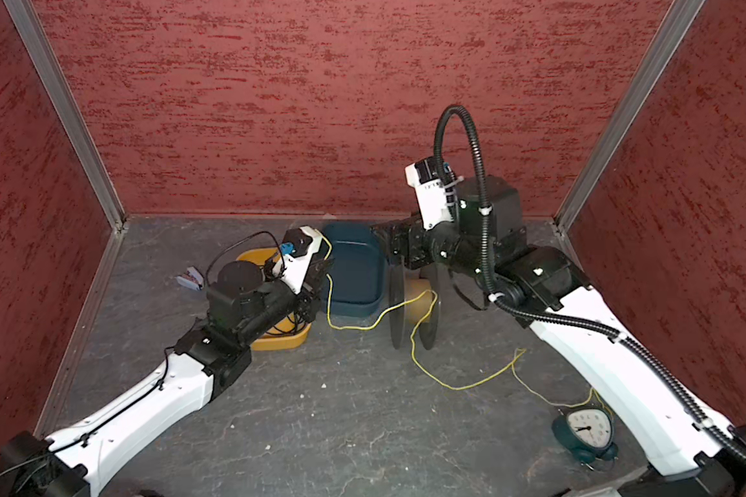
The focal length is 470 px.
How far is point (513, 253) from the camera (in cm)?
53.8
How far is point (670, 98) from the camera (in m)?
0.906
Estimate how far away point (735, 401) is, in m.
0.758
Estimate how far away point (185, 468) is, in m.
0.847
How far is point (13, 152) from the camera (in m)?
0.861
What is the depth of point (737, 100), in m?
0.758
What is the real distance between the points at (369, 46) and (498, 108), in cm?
32.3
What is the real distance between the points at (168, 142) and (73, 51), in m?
0.253
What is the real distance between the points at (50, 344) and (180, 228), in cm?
40.4
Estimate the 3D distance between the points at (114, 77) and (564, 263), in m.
0.919
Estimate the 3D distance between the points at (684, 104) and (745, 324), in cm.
41.1
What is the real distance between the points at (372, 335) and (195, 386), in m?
0.525
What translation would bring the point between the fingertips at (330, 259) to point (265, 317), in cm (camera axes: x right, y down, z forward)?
-9.3, 8.2, -10.3
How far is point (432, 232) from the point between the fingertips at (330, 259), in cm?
19.1
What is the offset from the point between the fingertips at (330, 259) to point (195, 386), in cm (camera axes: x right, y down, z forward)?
-16.3, 15.1, -20.7
